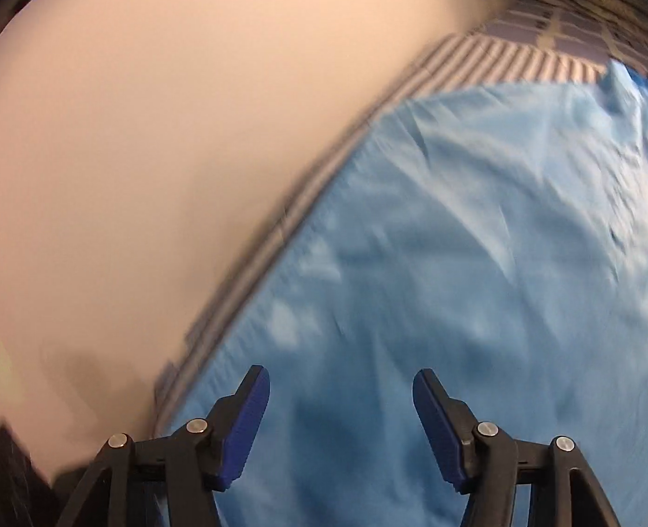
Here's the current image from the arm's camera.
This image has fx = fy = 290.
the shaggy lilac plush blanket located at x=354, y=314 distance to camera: not in frame
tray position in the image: not in the image
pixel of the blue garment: x=475, y=298
